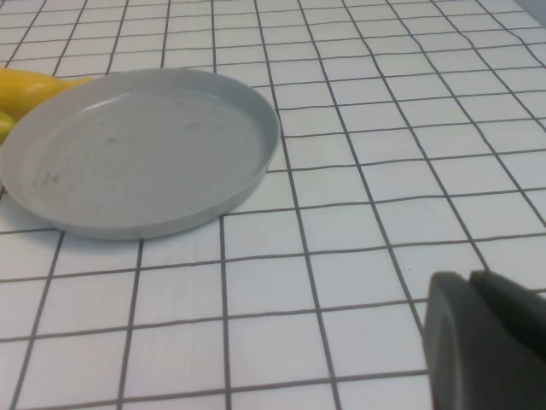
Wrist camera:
farther from camera: pixel 501,76 than pixel 253,191? (Y/N) Y
What's the depth of pixel 295,255 in this frame? 30.2 cm
quick check: pixel 73,346 or pixel 54,197 closer to cam? pixel 73,346
the depth at pixel 420,348? 25.5 cm
From this vantage point, how far off is pixel 442,87? 44.4 cm
Please determine how far apart pixel 501,76 and pixel 420,348 are. 30.3 cm
